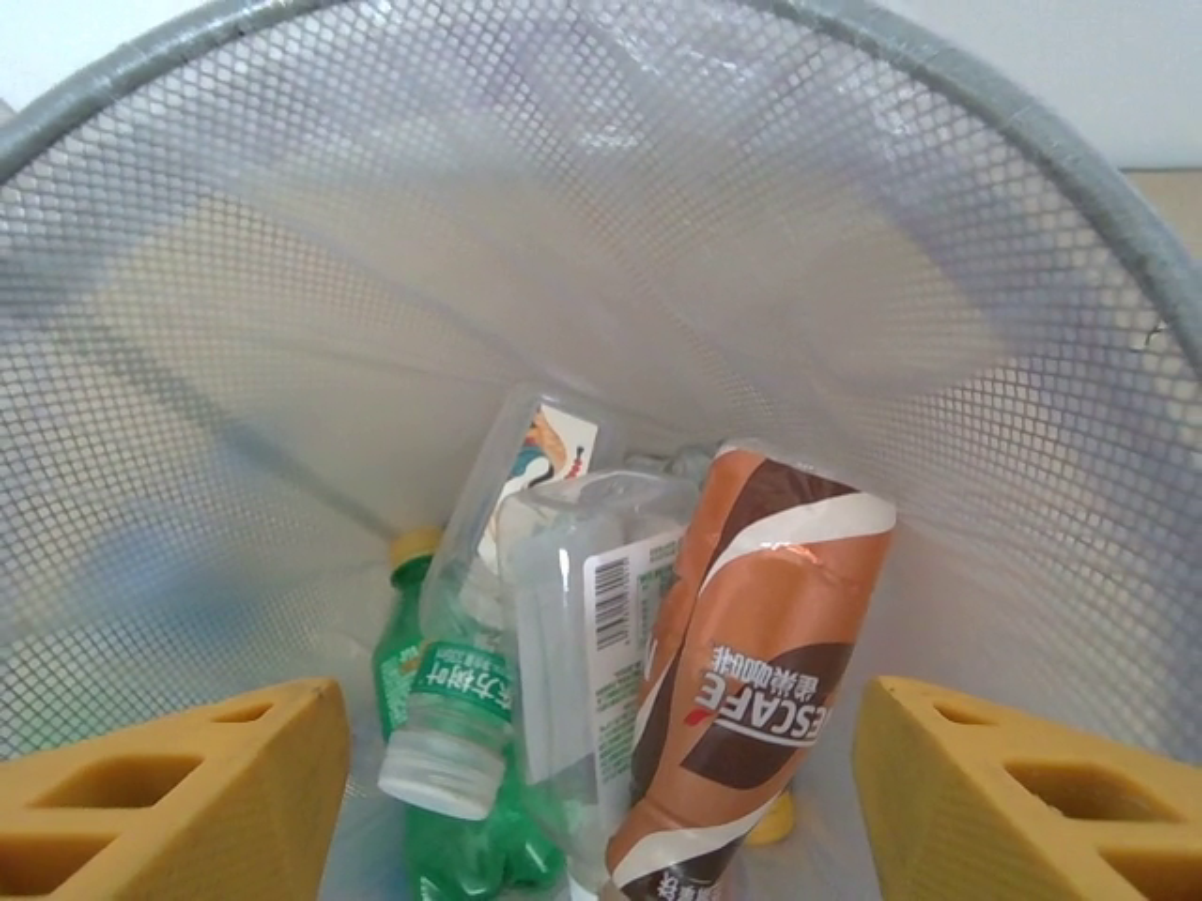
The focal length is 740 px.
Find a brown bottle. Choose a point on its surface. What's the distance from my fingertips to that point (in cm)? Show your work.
Where the fingertips would meet: pixel (601, 712), depth ≈ 9.4 cm
Brown bottle: pixel (759, 678), depth ≈ 20.0 cm
Ahead = object depth - fingertip depth = 20.0 - 9.4 = 10.6 cm
Right of the fingertips ≈ 4.3 cm
Down from the fingertips ≈ 2.9 cm
Total distance = √(ahead² + right² + down²) = √(10.6² + 4.3² + 2.9²) = 11.8 cm
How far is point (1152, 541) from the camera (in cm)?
11.8
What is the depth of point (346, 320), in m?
0.23
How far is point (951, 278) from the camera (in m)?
0.15
